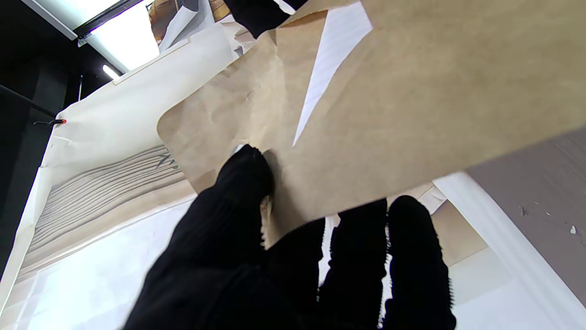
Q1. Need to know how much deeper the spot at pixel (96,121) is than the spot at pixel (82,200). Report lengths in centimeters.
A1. 29.3cm

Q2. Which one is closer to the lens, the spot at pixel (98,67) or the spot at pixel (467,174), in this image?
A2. the spot at pixel (467,174)

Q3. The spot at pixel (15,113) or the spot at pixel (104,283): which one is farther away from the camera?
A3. the spot at pixel (15,113)

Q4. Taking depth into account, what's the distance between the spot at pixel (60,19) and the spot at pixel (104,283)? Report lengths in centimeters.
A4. 376.9cm

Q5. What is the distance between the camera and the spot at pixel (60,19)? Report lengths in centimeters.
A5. 285.0cm

